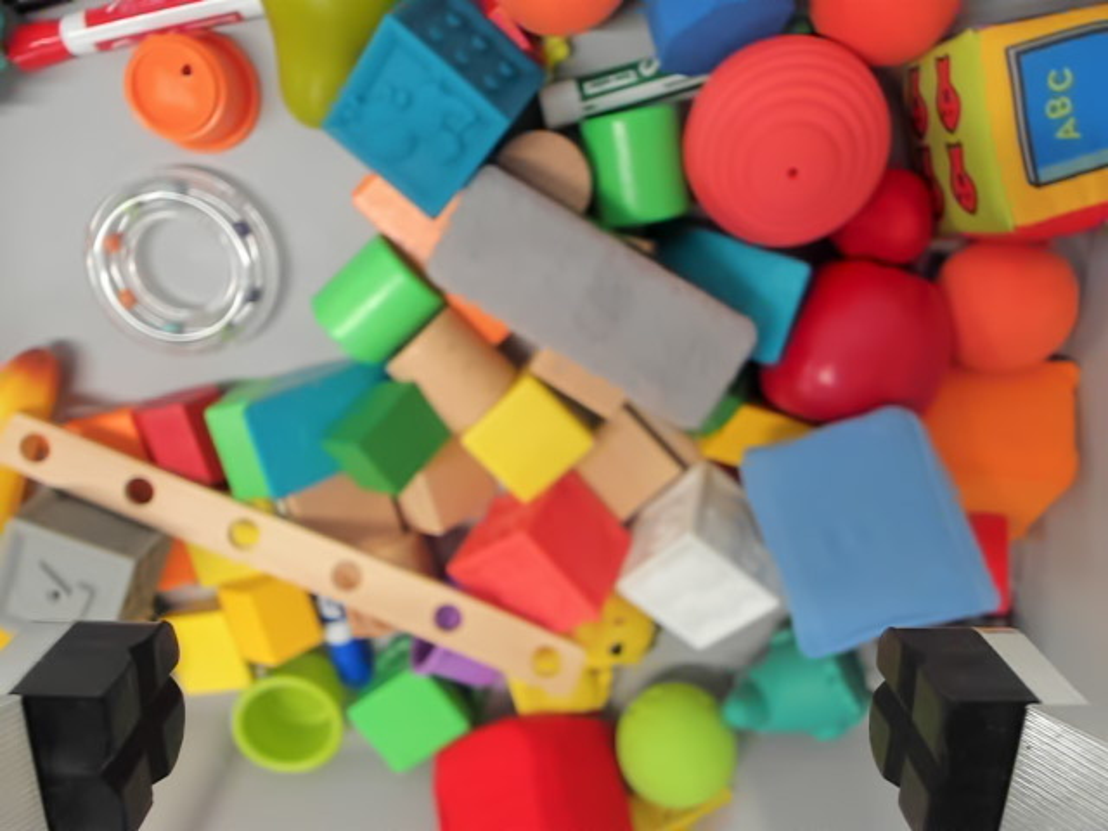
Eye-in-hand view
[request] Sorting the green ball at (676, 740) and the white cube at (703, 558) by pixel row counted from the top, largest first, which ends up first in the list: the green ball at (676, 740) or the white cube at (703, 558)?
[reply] the green ball
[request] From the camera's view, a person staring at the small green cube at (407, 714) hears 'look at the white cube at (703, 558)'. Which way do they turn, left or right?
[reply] right
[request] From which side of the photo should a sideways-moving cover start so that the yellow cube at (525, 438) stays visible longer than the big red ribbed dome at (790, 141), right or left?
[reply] right
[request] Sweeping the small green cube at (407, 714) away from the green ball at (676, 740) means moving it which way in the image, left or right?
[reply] left
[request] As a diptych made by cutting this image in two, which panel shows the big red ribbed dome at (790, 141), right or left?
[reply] right
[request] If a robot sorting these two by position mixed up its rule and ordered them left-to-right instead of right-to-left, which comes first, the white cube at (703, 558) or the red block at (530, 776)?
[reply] the red block
